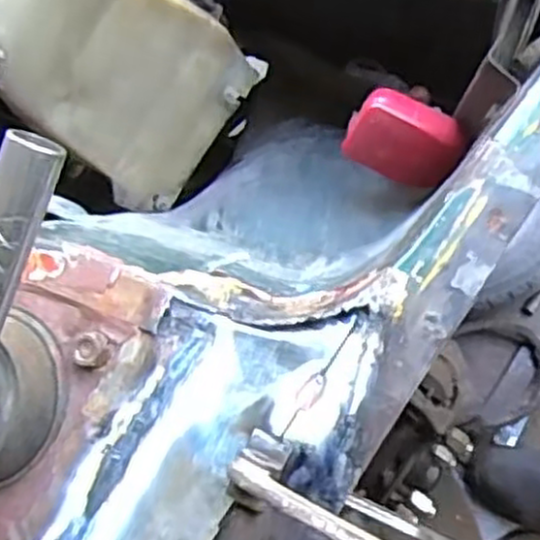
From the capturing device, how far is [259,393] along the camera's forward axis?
1.075ft

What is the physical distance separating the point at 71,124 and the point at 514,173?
0.941 ft

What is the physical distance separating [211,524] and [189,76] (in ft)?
0.938

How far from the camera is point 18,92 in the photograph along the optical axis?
0.471 meters

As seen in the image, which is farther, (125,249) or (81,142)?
(81,142)

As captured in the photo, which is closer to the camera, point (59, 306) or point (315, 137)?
point (59, 306)

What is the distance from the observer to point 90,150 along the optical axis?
500 mm

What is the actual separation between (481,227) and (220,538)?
0.551 ft

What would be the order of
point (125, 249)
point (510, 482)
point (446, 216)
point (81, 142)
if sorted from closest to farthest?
1. point (446, 216)
2. point (125, 249)
3. point (81, 142)
4. point (510, 482)

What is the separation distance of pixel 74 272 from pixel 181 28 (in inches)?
7.51

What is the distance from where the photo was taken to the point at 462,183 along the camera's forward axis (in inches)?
13.06

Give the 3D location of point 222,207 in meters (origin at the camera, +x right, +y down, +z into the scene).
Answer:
(-0.031, -0.041, 0.501)

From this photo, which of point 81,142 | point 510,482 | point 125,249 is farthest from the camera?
point 510,482

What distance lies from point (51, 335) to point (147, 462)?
0.071 meters

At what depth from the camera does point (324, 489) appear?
0.314 meters

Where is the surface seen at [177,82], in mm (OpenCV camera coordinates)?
(-60, -121, 493)

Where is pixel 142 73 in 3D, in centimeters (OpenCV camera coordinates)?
(-8.0, -12.5, 48.4)

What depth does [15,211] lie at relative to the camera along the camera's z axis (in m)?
0.283

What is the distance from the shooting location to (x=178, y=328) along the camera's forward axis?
34.1 cm

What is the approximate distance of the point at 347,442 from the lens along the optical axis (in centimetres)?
31.6

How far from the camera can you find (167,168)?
51.8cm

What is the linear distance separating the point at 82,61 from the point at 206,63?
0.075 m

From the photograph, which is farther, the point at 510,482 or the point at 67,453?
the point at 510,482
